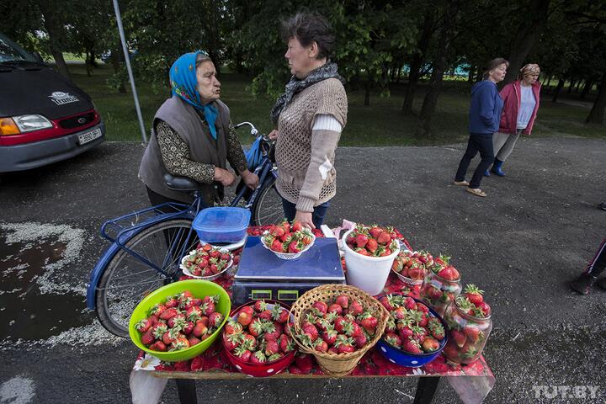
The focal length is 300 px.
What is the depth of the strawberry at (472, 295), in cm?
139.4
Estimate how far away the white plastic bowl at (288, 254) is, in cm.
156.3
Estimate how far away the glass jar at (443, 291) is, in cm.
155.3
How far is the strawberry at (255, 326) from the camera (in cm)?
130.2
